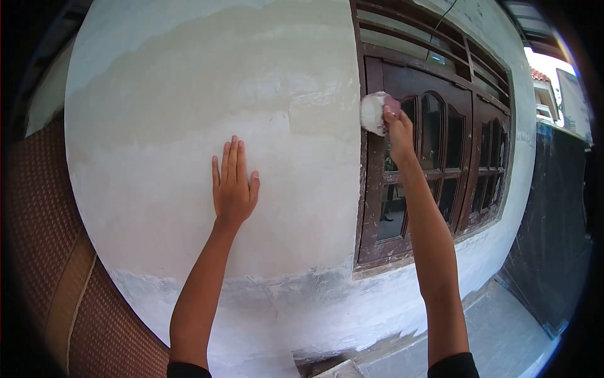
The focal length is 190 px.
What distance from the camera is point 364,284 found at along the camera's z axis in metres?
0.57

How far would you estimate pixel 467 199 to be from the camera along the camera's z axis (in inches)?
23.61

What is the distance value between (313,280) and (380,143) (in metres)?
0.42

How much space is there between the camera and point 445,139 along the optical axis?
489mm

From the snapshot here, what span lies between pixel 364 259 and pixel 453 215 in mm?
440

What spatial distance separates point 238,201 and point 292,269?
0.817ft

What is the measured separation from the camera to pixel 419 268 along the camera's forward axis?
0.28 metres

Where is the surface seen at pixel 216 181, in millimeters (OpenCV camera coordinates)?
(-177, -25, 373)

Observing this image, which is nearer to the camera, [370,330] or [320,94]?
[320,94]

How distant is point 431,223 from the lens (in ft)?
0.89

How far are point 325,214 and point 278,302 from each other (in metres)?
0.33

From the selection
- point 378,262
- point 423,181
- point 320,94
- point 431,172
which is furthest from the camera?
point 378,262

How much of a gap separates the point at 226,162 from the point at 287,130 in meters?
0.14

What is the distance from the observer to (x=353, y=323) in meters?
0.67

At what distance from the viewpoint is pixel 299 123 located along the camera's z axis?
0.38 m

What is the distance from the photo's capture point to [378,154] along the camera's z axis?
1.534 ft

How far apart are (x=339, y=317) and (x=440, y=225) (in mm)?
564

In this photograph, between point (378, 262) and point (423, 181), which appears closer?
point (423, 181)

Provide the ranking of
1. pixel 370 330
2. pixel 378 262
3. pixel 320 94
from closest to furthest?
1. pixel 320 94
2. pixel 378 262
3. pixel 370 330

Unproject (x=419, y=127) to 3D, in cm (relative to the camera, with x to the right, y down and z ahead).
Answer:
(34.2, -19.3, 46.1)

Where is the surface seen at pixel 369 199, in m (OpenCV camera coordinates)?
(0.183, 0.014, 0.503)

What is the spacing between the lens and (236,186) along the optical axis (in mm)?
368
